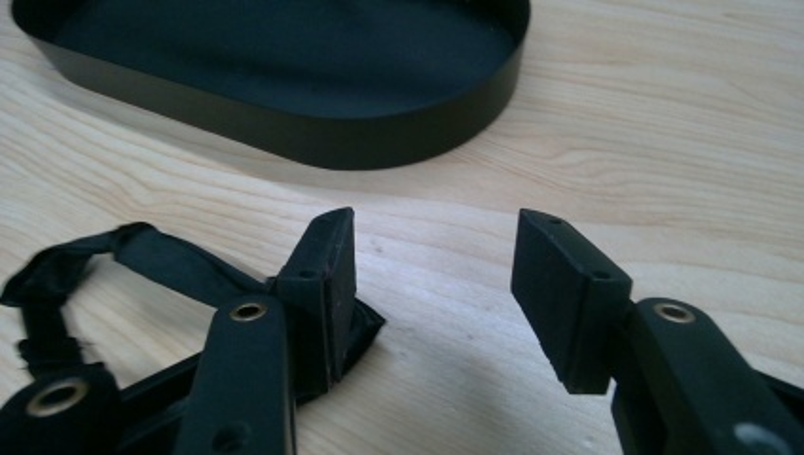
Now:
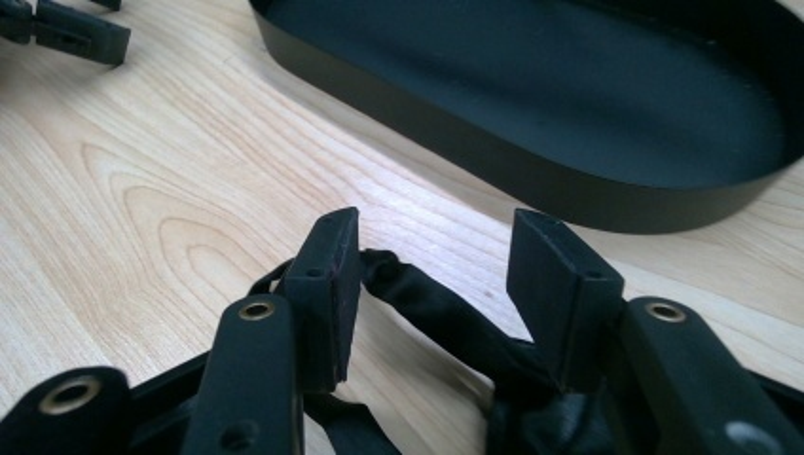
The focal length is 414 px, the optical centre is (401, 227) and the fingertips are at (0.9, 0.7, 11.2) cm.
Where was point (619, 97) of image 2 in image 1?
[386, 56]
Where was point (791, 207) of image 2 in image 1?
[521, 120]
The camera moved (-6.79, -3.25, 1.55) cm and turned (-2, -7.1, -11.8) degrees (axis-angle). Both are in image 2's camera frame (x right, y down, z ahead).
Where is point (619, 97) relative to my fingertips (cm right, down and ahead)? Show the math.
Same point in image 1: (386, 56)
Lens distortion: small
With the camera's turn undone = (386, 56) rotated by (2, 7.1, 11.8) degrees = (475, 43)
Shift in x = 475 - 619 = -144 px
Pixels from centre = 475 - 401 = 74 px
Depth = (focal length * move right - pixels from centre * move ahead) / shift = (414 * (-6.79) - 74 * 1.55) / (-144) = (-2811.06 - 114.7) / (-144) = -2925.76 / (-144) = 20.3 cm
Right of the camera = (x - centre x) * depth / focal length = (619 - 401) * 20.3 / 414 = 10.7 cm
Down from the camera = (y - centre y) * depth / focal length = (97 - 227) * 20.3 / 414 = -6.4 cm
From the fingertips = (right, down, depth) - fingertips = (10.7, -6.4, 20.3) - (0.9, 0.7, 11.2) = (9.8, -7.1, 9.1) cm
Would closing now pinch that exact spot? no
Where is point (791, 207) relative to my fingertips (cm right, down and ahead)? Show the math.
Same point in image 1: (521, 120)
Lens distortion: small
With the camera's turn undone = (521, 120) rotated by (2, 7.1, 11.8) degrees = (603, 133)
Shift in x = 603 - 791 = -188 px
Pixels from centre = 603 - 401 = 202 px
Depth = (focal length * move right - pixels from centre * move ahead) / shift = (414 * (-6.79) - 202 * 1.55) / (-188) = (-2811.06 - 313.1) / (-188) = -3124.16 / (-188) = 16.6 cm
Right of the camera: about 15.8 cm
Down from the camera: about -0.8 cm
From the fingertips = (right, down, depth) - fingertips = (15.8, -0.8, 16.6) - (0.9, 0.7, 11.2) = (14.9, -1.5, 5.4) cm
Would closing now pinch that exact spot? no
